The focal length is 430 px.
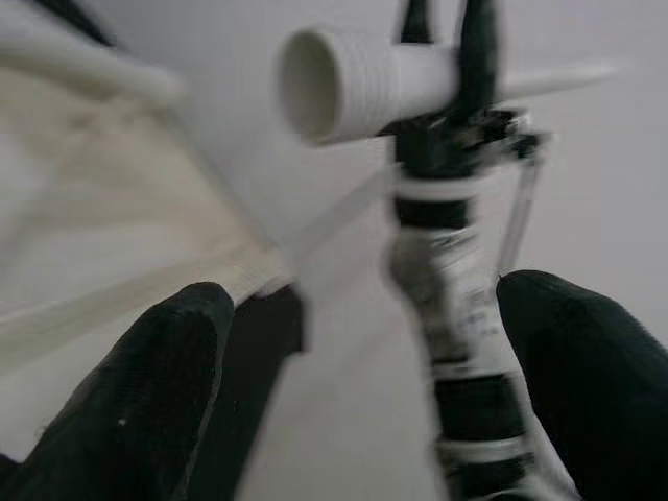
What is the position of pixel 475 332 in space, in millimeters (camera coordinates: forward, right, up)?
(273, 92, -52)

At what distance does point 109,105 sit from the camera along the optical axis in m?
0.405

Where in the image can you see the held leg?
[335,84]

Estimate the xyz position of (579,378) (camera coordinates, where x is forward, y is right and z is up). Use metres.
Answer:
(0.070, 0.041, -0.021)

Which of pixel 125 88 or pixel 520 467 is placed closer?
pixel 520 467

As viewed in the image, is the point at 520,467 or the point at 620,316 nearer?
the point at 620,316

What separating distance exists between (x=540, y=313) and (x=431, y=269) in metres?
0.188

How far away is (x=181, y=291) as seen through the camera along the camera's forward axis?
0.092m

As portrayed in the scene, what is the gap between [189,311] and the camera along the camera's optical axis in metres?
0.079

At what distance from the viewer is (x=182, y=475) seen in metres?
0.071

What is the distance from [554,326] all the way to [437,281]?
0.640 ft

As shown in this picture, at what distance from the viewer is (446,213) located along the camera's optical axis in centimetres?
25.5

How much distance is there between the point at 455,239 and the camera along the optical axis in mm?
261

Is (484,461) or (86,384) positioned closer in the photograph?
(86,384)

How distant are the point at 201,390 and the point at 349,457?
33.50 inches

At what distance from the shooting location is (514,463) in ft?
0.873

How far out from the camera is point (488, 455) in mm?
268
